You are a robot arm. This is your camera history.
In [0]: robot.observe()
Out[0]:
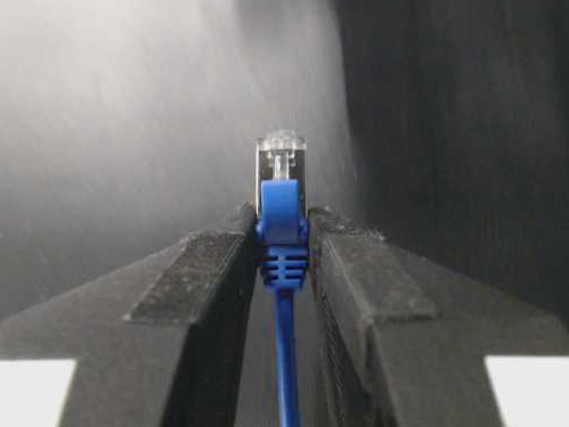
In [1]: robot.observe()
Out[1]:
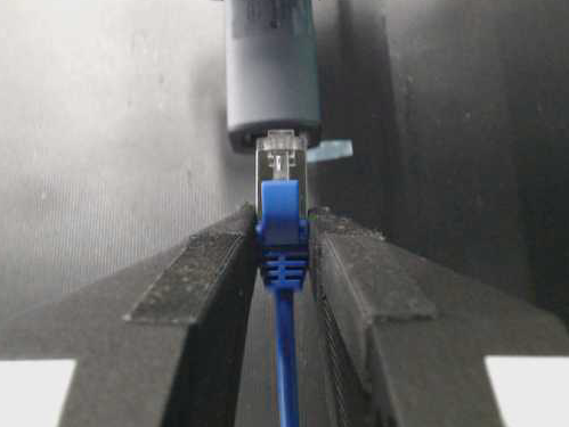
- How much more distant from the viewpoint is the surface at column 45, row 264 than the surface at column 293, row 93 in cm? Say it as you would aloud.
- Seven centimetres
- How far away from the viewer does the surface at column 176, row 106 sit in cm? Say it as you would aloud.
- Twenty-four centimetres
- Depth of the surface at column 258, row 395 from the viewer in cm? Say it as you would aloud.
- Twenty-one centimetres
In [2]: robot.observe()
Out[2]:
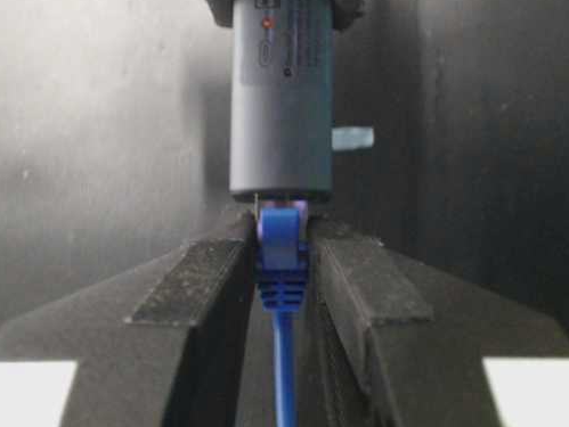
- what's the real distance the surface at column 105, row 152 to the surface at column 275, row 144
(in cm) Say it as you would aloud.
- Ten centimetres
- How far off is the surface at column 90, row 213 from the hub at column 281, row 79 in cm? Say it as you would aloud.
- Ten centimetres
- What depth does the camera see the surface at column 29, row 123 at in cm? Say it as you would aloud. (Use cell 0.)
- Twenty-four centimetres
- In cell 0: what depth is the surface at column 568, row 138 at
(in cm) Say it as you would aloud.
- Twenty-one centimetres
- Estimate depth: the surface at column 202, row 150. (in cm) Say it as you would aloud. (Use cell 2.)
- Twenty-two centimetres
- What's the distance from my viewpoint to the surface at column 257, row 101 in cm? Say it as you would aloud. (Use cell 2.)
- Thirteen centimetres
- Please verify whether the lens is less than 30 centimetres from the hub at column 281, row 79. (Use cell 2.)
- Yes
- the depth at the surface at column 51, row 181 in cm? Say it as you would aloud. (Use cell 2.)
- Twenty-two centimetres
